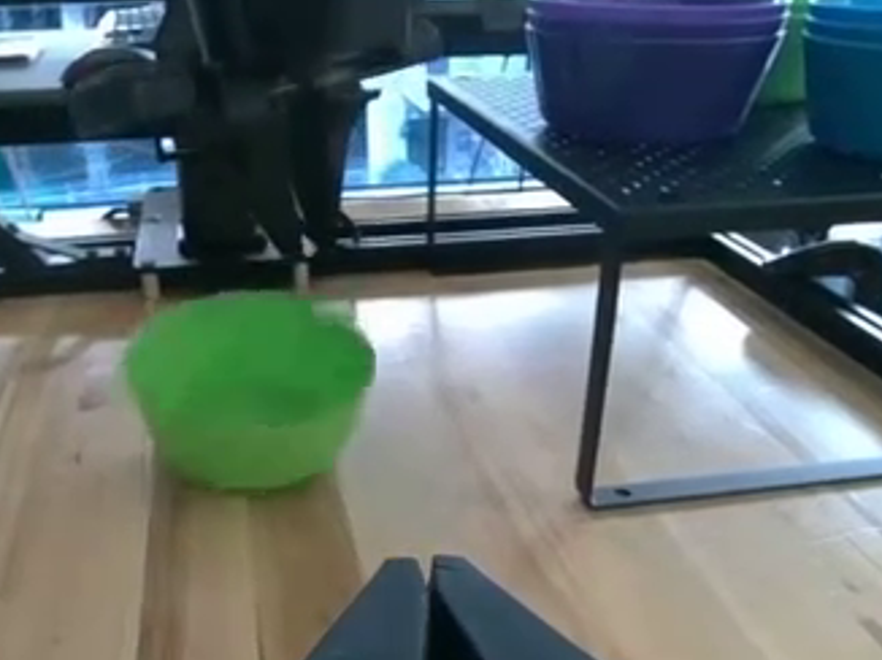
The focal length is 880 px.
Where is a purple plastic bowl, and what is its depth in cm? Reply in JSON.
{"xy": [631, 90], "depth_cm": 39.5}
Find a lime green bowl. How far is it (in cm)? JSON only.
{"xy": [252, 369], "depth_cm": 47.1}
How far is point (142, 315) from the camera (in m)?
0.59
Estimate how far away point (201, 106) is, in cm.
37.1
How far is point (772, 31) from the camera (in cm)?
39.3
